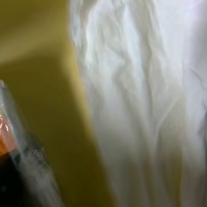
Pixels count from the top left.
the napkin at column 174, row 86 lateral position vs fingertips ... Right by 0.026 m
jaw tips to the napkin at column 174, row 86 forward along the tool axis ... 0.021 m
